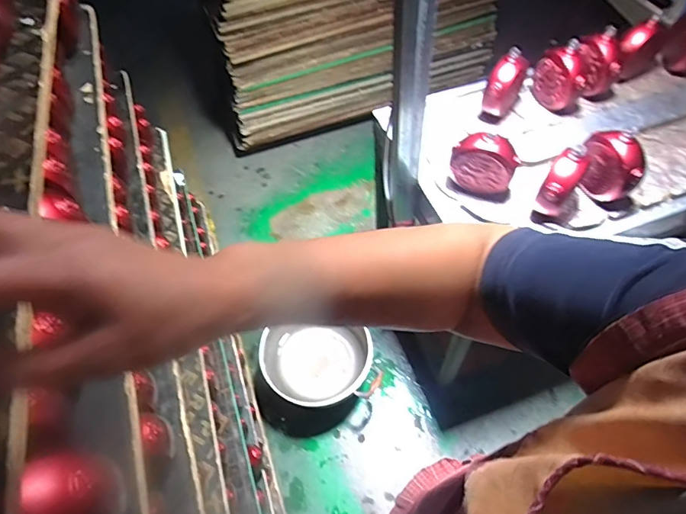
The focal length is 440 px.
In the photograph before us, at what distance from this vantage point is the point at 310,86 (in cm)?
181.1

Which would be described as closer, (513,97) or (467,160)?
(467,160)

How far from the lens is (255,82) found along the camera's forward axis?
1.685 metres

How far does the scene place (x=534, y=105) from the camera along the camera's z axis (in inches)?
44.07

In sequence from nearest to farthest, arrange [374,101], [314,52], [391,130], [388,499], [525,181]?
[391,130]
[525,181]
[388,499]
[314,52]
[374,101]

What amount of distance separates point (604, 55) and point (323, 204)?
108.2 cm

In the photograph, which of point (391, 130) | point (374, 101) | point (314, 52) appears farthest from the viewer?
point (374, 101)

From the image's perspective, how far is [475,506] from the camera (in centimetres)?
25.2

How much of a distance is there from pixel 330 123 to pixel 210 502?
5.525ft

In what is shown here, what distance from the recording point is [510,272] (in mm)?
301

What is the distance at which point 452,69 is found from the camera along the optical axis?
2.061 metres

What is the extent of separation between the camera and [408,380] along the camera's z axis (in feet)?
4.482

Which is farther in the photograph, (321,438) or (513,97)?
(321,438)

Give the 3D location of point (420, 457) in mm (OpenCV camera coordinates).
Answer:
(230, 594, 1298)

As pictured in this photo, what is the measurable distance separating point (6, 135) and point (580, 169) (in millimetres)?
881

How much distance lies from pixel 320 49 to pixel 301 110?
0.920 ft

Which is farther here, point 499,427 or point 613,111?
point 499,427

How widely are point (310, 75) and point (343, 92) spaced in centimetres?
18.2

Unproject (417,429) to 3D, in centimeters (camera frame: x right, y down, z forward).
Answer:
(22.3, 52.2, 132.1)

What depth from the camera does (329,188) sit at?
188.3 centimetres

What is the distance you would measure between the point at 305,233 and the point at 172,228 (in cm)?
74.7

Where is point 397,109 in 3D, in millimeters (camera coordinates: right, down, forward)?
(101, -271, 802)

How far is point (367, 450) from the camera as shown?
51.36 inches
